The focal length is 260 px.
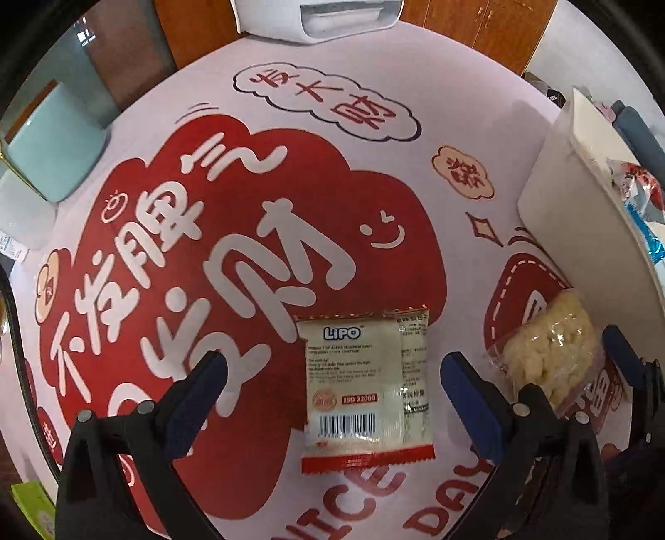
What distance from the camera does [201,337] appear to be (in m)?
0.127

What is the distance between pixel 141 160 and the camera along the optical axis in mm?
168

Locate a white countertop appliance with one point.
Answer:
(315, 16)

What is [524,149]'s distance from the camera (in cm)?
18.3

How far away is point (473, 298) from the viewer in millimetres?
136

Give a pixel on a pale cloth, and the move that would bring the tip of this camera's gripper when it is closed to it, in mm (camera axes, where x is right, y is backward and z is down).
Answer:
(437, 104), offset (106, -62, -211)

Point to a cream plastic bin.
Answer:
[582,216]

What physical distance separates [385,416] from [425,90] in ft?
0.949

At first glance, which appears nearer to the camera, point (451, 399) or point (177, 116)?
point (451, 399)

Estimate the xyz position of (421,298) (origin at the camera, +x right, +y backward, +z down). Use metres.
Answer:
(0.050, -0.136, 0.009)

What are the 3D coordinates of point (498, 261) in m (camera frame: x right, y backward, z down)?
(0.113, -0.144, -0.014)

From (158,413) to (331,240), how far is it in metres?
0.121

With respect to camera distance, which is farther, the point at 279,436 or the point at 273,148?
the point at 273,148

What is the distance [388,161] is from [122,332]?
0.218 metres

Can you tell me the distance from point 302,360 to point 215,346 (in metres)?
0.048

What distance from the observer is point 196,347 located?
0.125 m

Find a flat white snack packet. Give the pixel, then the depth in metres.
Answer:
(366, 391), 0.106 metres

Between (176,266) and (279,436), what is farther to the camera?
(176,266)

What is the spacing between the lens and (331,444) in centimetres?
10.2

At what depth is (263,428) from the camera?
4.47 inches

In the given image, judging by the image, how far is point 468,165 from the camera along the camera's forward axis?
16.8 centimetres
